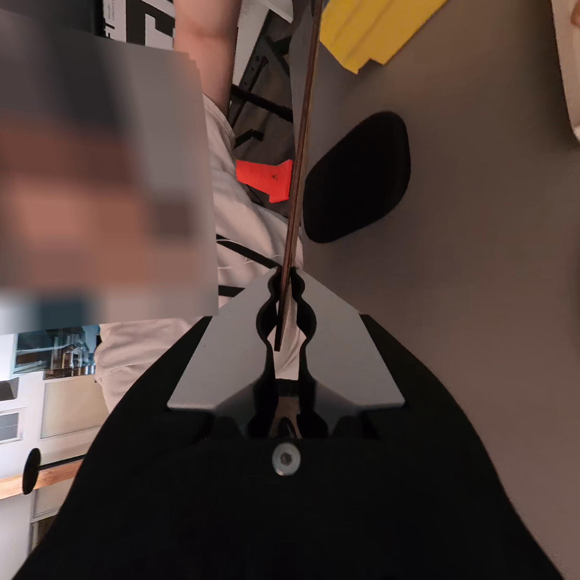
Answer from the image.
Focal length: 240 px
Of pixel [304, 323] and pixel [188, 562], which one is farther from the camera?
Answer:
Pixel [304, 323]
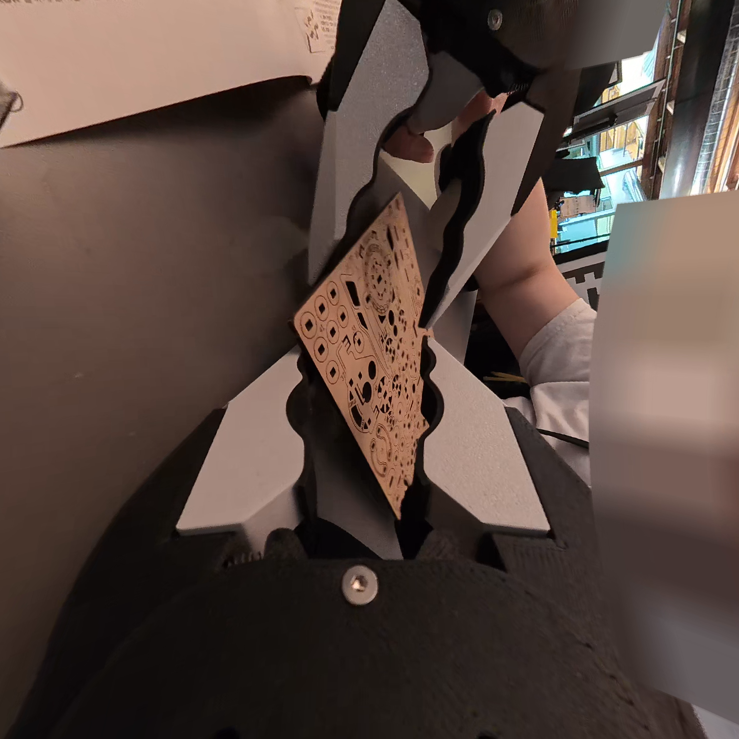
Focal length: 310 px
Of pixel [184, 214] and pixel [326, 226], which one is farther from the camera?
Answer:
Pixel [326, 226]
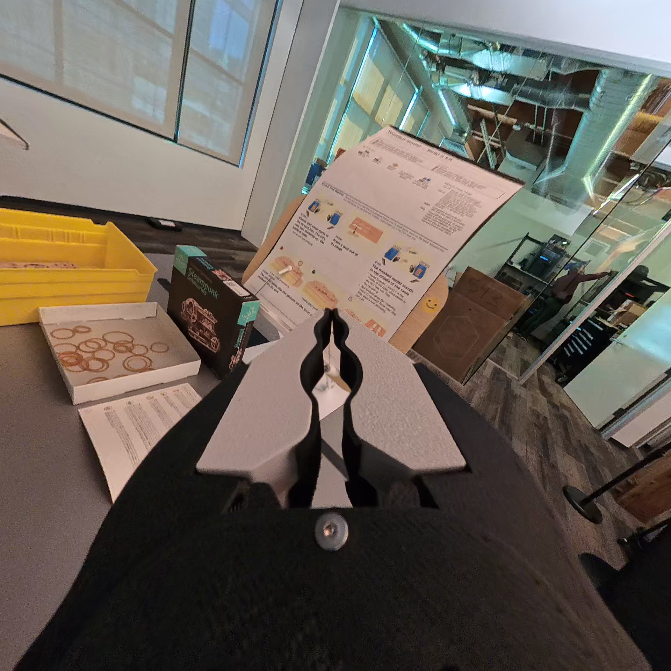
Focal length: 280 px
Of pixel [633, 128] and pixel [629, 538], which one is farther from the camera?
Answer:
Pixel [633, 128]
